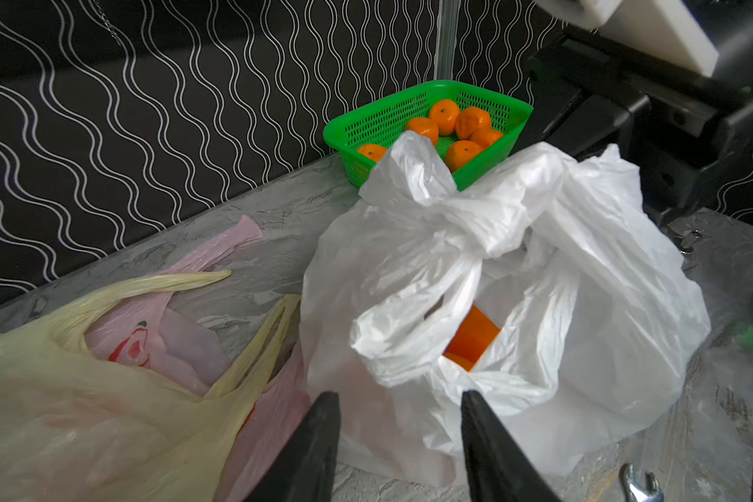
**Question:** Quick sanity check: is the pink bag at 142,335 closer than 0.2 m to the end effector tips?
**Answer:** No

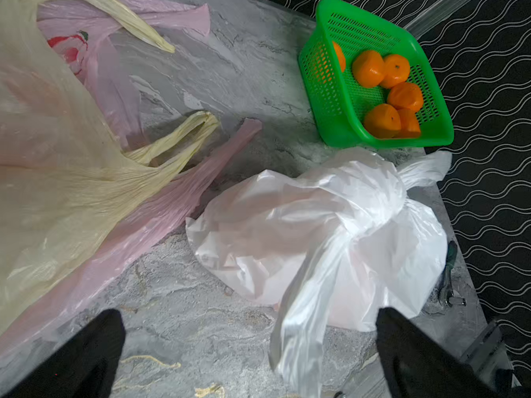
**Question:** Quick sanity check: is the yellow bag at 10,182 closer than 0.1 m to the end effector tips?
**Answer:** No

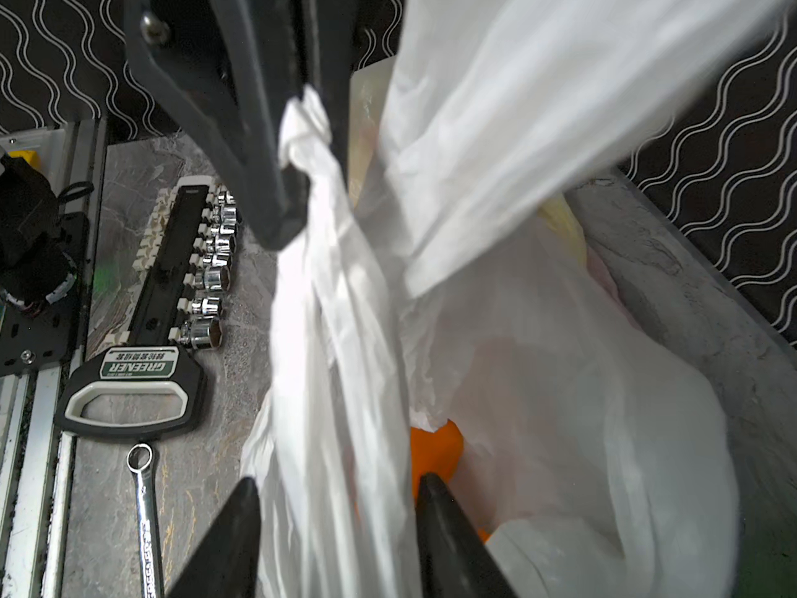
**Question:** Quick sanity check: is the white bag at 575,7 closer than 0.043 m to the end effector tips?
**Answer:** No

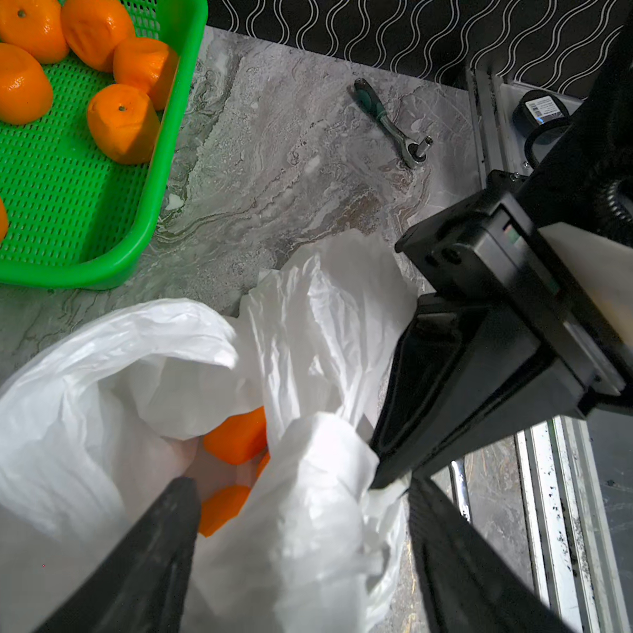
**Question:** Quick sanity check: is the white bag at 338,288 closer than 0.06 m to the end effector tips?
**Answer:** No

